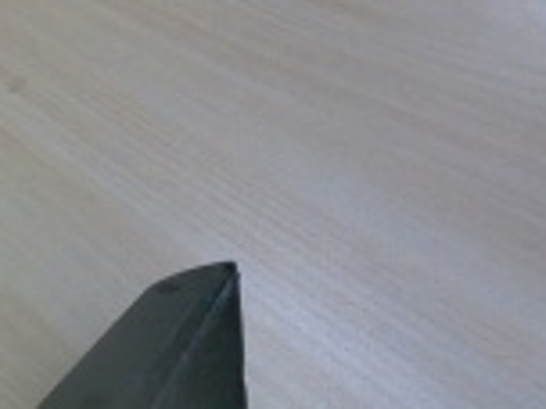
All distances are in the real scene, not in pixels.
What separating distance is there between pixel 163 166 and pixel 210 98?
0.025 m

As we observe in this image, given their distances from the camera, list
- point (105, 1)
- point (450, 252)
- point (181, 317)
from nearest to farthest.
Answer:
point (181, 317), point (450, 252), point (105, 1)

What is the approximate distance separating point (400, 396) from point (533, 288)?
0.114 feet

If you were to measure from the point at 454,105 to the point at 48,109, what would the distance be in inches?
4.60

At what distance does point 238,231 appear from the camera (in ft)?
0.610

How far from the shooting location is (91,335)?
7.09 inches

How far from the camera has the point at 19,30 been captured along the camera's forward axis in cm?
27.0

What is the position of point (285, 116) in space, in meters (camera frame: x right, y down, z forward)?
(0.004, -0.022, 0.206)

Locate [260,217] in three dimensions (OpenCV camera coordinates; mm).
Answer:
(-2, 3, 187)

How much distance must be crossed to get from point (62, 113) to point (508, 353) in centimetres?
14.7

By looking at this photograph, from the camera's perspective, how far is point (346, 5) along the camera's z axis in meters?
0.227

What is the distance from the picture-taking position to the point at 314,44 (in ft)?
0.723

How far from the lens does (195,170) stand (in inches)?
8.01

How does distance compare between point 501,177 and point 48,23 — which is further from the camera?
point 48,23

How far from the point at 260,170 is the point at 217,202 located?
0.52 inches

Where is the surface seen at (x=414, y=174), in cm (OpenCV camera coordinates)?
(3.3, -0.7, 18.0)

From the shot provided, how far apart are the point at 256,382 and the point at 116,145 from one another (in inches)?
3.44

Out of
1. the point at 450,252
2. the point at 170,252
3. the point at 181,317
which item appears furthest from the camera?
the point at 170,252

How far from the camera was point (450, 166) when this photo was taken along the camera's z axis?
0.177 meters

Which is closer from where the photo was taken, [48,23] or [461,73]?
[461,73]

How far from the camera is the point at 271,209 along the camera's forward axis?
0.612ft

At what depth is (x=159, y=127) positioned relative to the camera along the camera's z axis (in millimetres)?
218
